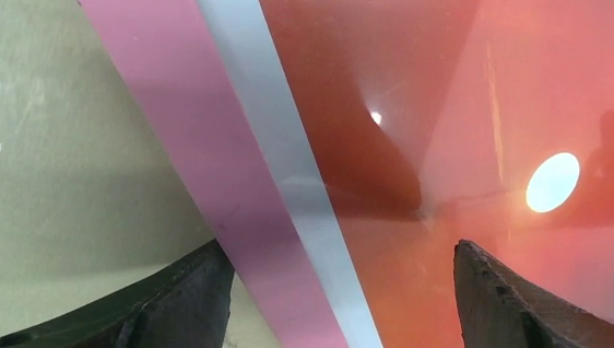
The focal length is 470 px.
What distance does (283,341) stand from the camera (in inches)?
6.39

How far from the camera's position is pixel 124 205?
13.7 cm

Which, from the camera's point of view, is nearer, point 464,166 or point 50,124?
point 50,124

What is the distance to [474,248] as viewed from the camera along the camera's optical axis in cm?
12.6

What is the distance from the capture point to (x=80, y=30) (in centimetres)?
11.1

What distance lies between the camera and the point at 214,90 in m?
0.115

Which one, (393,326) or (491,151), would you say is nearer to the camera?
(491,151)

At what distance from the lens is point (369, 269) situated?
16.2 centimetres

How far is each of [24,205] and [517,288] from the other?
0.123m

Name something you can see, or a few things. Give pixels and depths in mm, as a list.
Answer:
- pink rail (219, 177): 126 mm

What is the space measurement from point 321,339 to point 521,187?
0.298 feet

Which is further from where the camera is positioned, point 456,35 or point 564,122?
point 564,122

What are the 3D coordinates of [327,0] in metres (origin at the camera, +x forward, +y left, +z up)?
(0.114, -0.005, 0.042)

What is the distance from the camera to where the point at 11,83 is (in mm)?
114

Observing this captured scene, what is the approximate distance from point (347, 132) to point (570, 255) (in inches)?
5.11

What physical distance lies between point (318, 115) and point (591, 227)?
0.453ft

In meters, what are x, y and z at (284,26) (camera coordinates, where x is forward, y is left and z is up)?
(0.115, 0.005, 0.035)

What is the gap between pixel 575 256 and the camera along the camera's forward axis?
19.4cm
